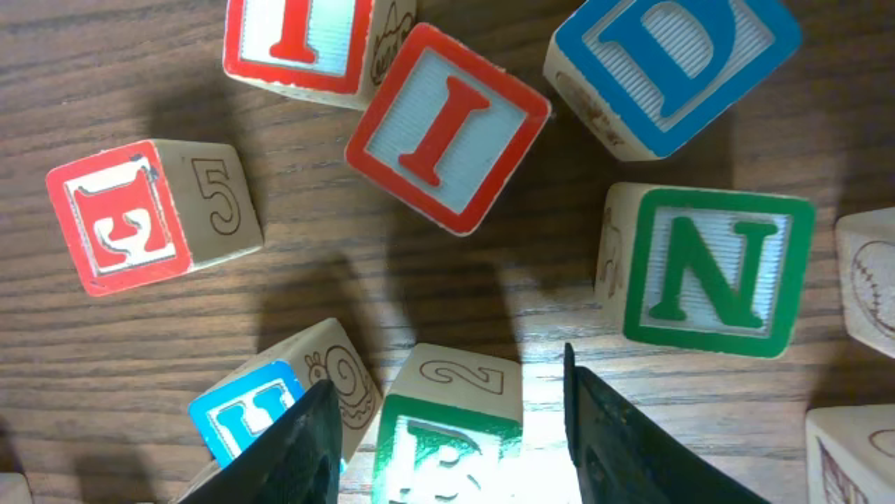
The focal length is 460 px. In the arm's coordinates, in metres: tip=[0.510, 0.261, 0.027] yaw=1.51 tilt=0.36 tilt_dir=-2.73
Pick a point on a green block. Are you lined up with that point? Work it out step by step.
Green block: at (445, 445)
Going straight down, the gripper lands at: (442, 416)
Error right in the picture ~ 0.000 m
Error up in the picture ~ -0.006 m
Picture right, in the arm's axes = (cos(yaw), sin(yaw)) = (cos(1.51), sin(1.51)) = (0.061, 0.998)
Picture up, in the arm's axes = (-sin(yaw), cos(yaw)) = (-0.998, 0.061)
Move = error right * picture right + error up * picture up = 0.000 * (0.061, 0.998) + (-0.006) * (-0.998, 0.061) = (0.006, 0.000) m
Target = tip + move = (0.510, 0.261) + (0.006, 0.000) = (0.516, 0.261) m
Length of the move = sqrt(0.006**2 + 0.000**2) = 0.006 m
Lined up (within 0.02 m)? 0.006 < 0.02, so yes
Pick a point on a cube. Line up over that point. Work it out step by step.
Cube: at (455, 118)
Going straight down, the gripper lands at: (442, 416)
Error right in the picture ~ 0.003 m
Error up in the picture ~ 0.060 m
Picture right, in the arm's axes = (cos(yaw), sin(yaw)) = (cos(1.51), sin(1.51)) = (0.061, 0.998)
Picture up, in the arm's axes = (-sin(yaw), cos(yaw)) = (-0.998, 0.061)
Move = error right * picture right + error up * picture up = 0.003 * (0.061, 0.998) + 0.060 * (-0.998, 0.061) = (-0.060, 0.007) m
Target = tip + move = (0.510, 0.261) + (-0.060, 0.007) = (0.450, 0.268) m
Length of the move = sqrt((-0.060)**2 + 0.007**2) = 0.060 m
Lined up already (within 0.02 m)? 0.060 >= 0.02, so no
